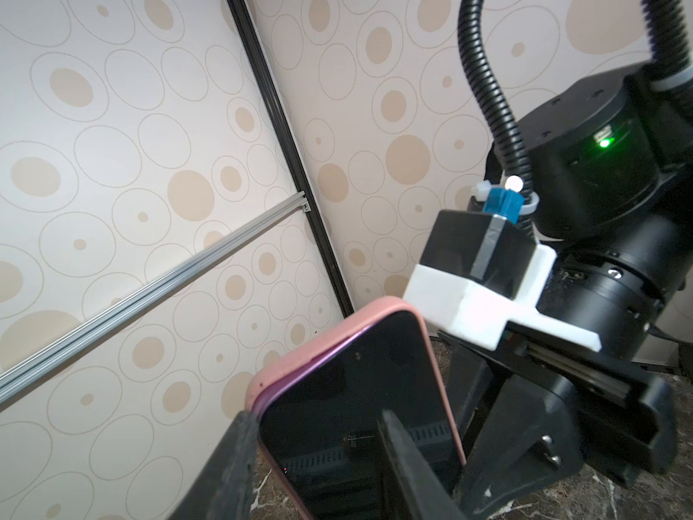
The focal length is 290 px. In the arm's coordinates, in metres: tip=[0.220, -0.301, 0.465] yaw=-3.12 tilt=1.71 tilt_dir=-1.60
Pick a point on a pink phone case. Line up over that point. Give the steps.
Pink phone case: at (310, 355)
Spot straight below the gripper: (312, 428)
Error right in the image ≈ 0.006 m
Error up in the image ≈ 0.011 m
Image right, in the arm's axes = (cos(yaw), sin(yaw)) = (cos(-3.12), sin(-3.12)) = (-1.000, -0.022)
Image up, in the arm's axes = (-sin(yaw), cos(yaw)) = (0.022, -1.000)
Move = error right × image right + error up × image up = 0.006 × (-1.000, -0.022) + 0.011 × (0.022, -1.000) = (-0.006, -0.011) m
New position = tip + move = (0.220, -0.301) + (-0.006, -0.011) = (0.214, -0.312) m
Length of the move = √((-0.006)² + (-0.011)²) = 0.013 m
Lined up before moving (within 0.02 m)? 0.013 < 0.02, so yes
